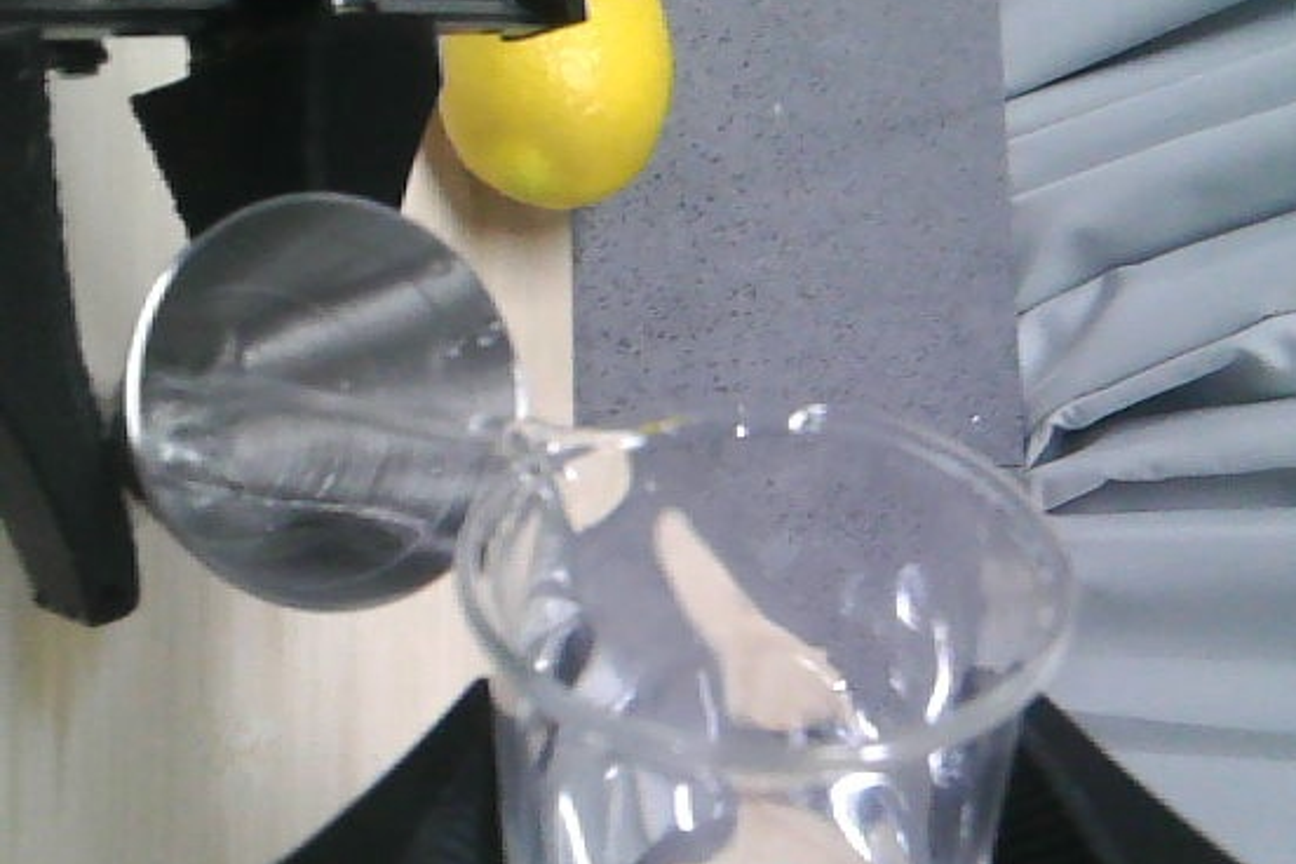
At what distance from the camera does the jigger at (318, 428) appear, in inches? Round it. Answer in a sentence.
In this image, the depth of the jigger at (318, 428) is roughly 6 in.

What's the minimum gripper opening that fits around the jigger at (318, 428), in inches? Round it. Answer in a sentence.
The real-world width of the jigger at (318, 428) is close to 2 in.

